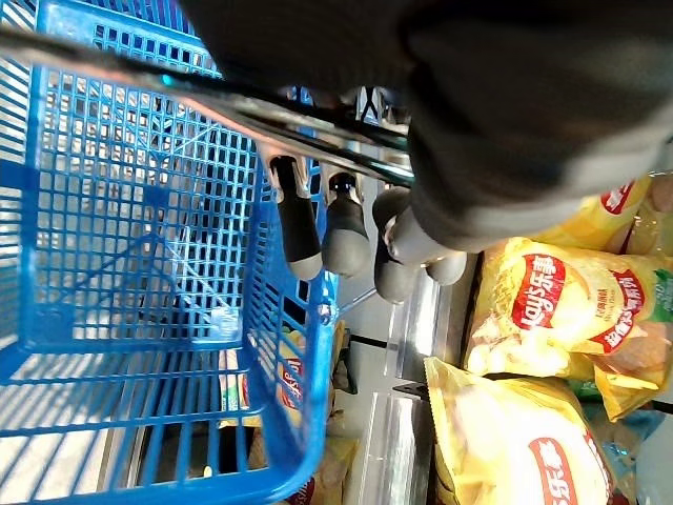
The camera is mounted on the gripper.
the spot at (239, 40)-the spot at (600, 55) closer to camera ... the spot at (600, 55)
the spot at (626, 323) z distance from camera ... 32 cm
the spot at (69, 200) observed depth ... 33 cm
